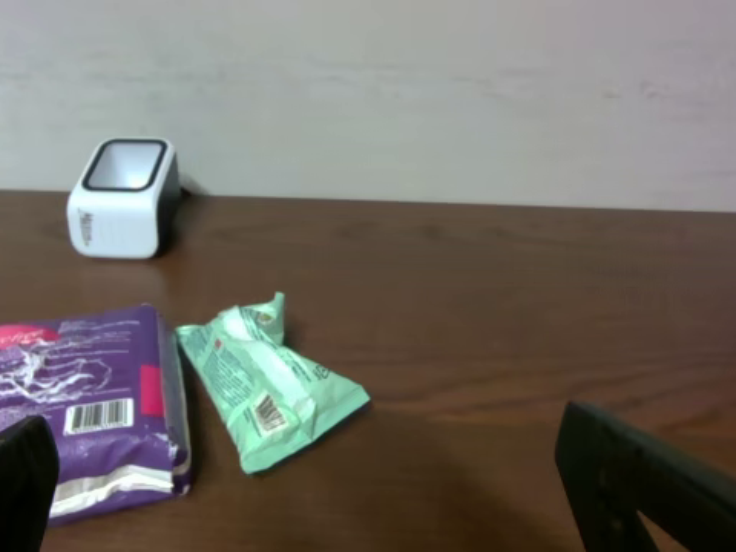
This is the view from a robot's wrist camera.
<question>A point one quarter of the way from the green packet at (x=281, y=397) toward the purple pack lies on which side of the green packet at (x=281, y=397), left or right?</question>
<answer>left</answer>
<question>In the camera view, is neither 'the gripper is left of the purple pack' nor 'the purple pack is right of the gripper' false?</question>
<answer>no</answer>
